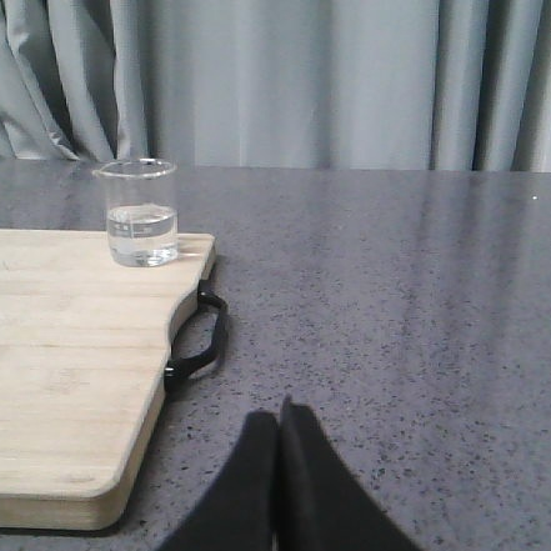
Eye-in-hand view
Operator: What is the depth gap between the gripper fingertips and the board located at 6,362, along the approach direction only (millimeters)? Digits only.
Robot: 153
Operator: Is the target, the board located at 6,362, left or right of where the fingers are?
Robot: left
